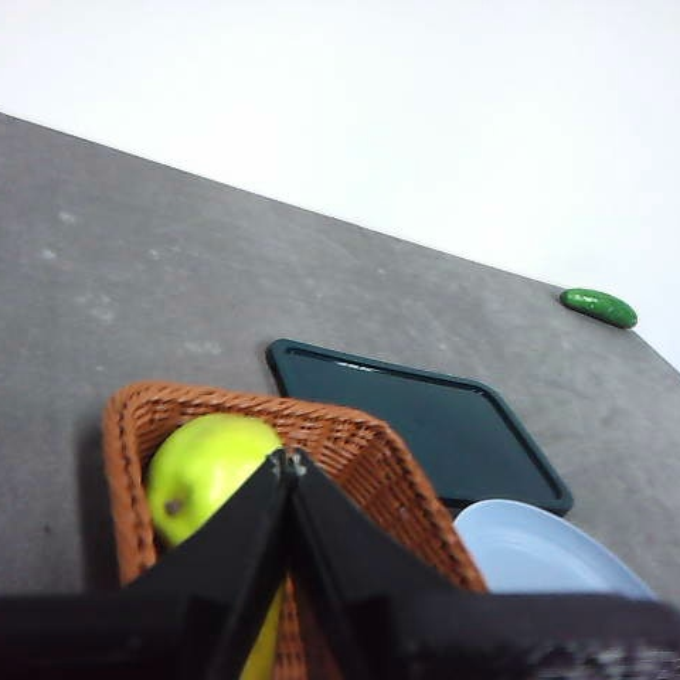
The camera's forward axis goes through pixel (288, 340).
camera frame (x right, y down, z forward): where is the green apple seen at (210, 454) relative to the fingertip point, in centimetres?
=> (-3.7, 2.6, 17.0)
